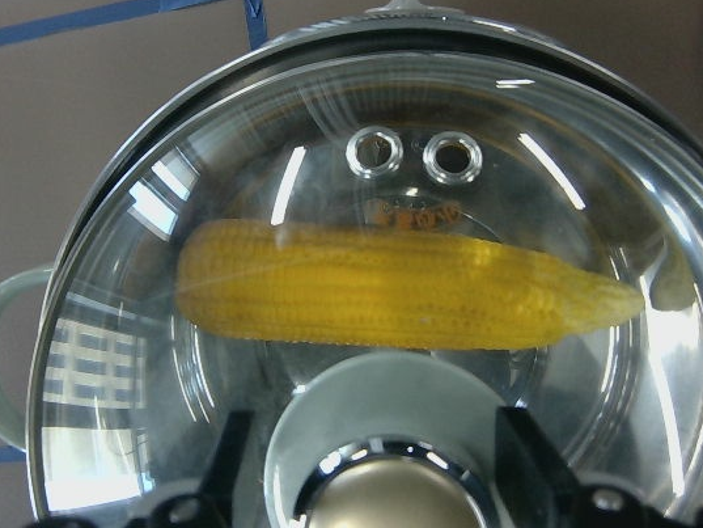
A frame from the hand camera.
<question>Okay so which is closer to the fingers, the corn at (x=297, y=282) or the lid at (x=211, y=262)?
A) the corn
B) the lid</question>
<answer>A</answer>
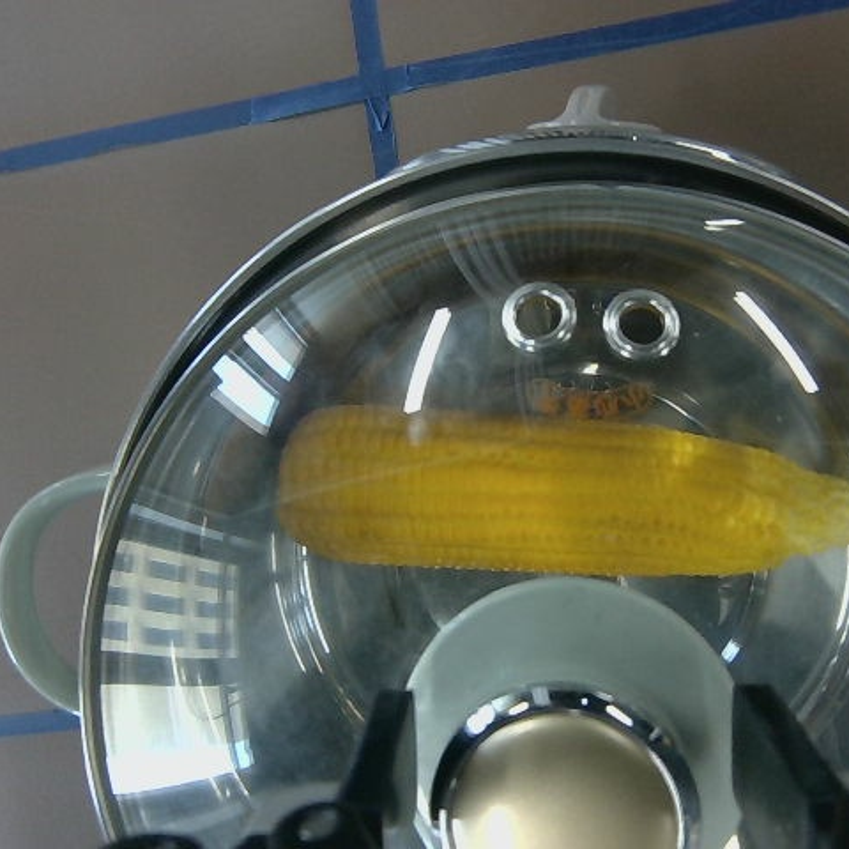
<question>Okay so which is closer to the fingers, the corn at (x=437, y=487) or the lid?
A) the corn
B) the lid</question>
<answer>A</answer>
